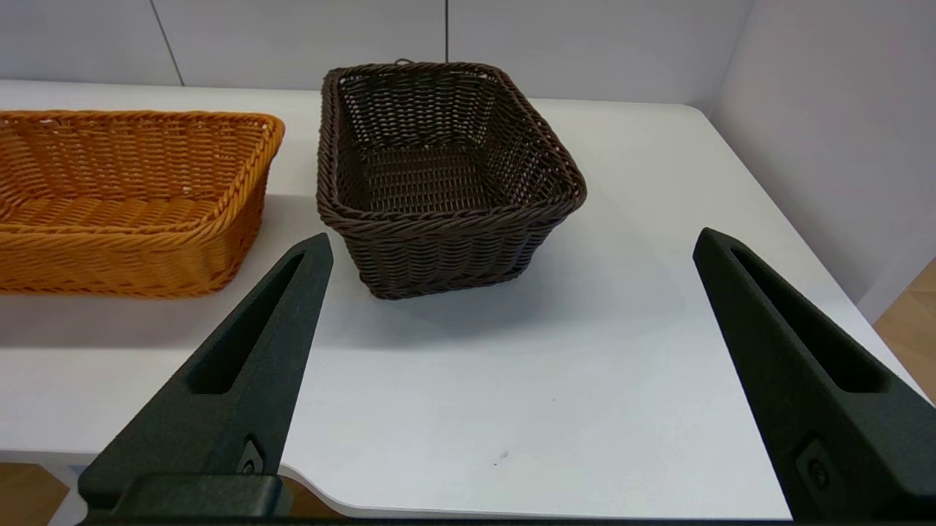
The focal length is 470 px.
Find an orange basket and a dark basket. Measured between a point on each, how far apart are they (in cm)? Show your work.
Orange basket: pixel (124, 197), depth ≈ 47.5 cm
Dark basket: pixel (446, 176), depth ≈ 53.2 cm
Offset in the image plane ≈ 32.6 cm
Depth offset = 53.2 − 47.5 = 5.7 cm
Distance = √(offset in the image plane² + depth offset²) = √(32.6² + 5.7²) = 33.1 cm
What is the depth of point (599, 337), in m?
0.36
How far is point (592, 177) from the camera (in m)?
0.56
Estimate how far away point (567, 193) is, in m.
0.34
